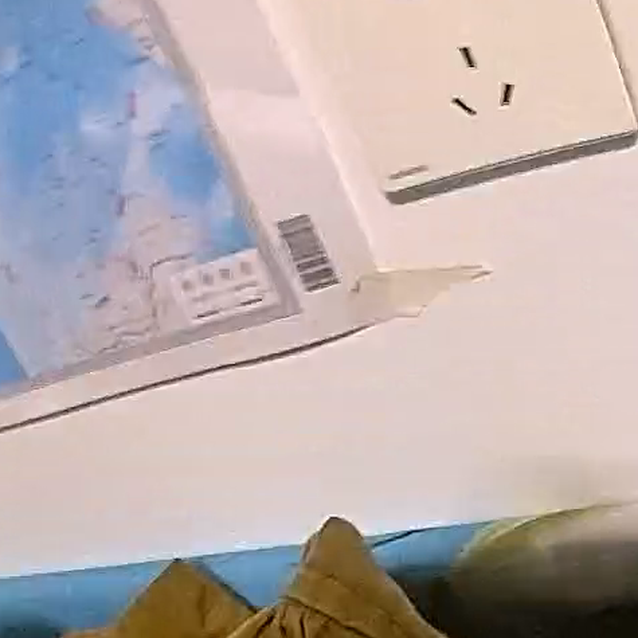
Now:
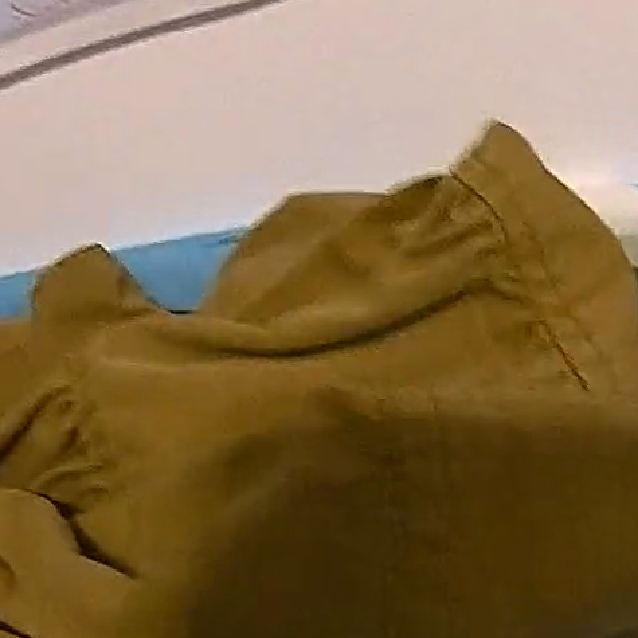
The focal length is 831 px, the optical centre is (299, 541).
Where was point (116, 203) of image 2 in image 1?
[204, 516]
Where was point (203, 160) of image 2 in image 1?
[280, 484]
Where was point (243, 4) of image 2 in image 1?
[295, 348]
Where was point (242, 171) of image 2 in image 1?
[318, 494]
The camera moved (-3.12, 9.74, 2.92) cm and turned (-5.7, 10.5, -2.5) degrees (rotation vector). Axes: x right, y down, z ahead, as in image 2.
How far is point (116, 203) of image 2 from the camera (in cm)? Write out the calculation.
Same point in image 1: (204, 516)
Lens distortion: too large to triangulate
Depth: about 34.1 cm
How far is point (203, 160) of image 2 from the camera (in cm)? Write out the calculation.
Same point in image 1: (280, 484)
Lens distortion: too large to triangulate
Depth: about 31.9 cm
